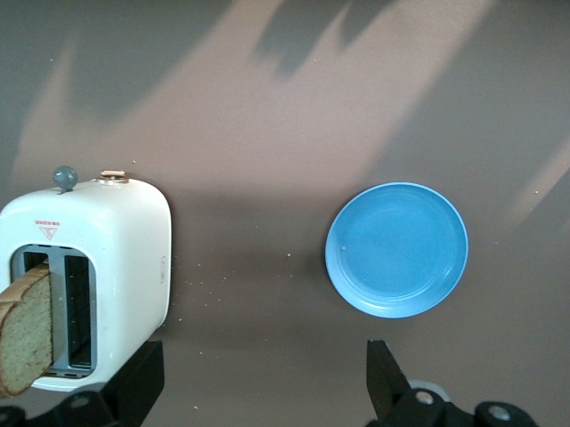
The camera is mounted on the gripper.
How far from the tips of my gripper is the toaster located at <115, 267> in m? 0.254m.
